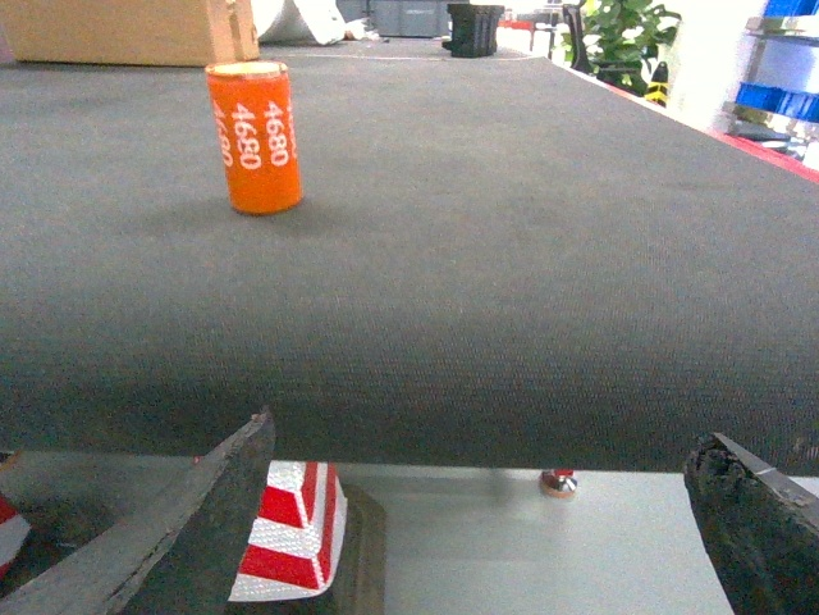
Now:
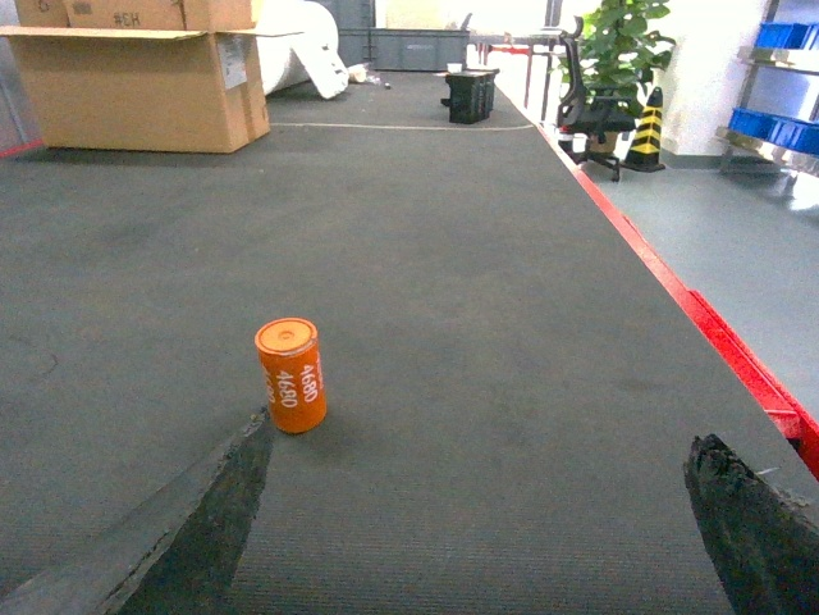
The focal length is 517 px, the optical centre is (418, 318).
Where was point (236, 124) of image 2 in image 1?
[221, 40]
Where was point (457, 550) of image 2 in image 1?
[474, 302]
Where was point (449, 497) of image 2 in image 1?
[462, 258]
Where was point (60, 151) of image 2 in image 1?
[29, 65]
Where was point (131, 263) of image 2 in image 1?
[87, 118]
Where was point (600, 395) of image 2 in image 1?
[647, 193]
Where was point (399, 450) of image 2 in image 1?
[395, 224]
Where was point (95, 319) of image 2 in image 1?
[31, 146]
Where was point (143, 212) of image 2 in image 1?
[111, 93]
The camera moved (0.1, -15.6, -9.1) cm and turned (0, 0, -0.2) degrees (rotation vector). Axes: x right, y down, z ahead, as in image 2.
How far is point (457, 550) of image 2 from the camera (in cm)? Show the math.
Same point in image 1: (474, 302)
Lens distortion: small
Without the rotation = (474, 302) rotated by (0, 0, 0.2) degrees = (474, 302)
Disparity in y = 302 − 550 = -248 px
Pixels from centre = 302 − 318 = -16 px
Depth = (focal length × move down − pixels from centre × move ahead) / disparity = (517 × (-15.6) − (-16) × (-9.1)) / (-248) = (-8065.2 − 145.6) / (-248) = -8210.8 / (-248) = 33.1 cm
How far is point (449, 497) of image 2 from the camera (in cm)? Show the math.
Same point in image 1: (462, 258)
Lens distortion: small
Without the rotation = (462, 258) rotated by (0, 0, 0.2) degrees = (462, 258)
Disparity in y = 258 − 497 = -239 px
Pixels from centre = 258 − 318 = -60 px
Depth = (focal length × move down − pixels from centre × move ahead) / disparity = (517 × (-15.6) − (-60) × (-9.1)) / (-239) = (-8065.2 − 546) / (-239) = -8611.2 / (-239) = 36.0 cm
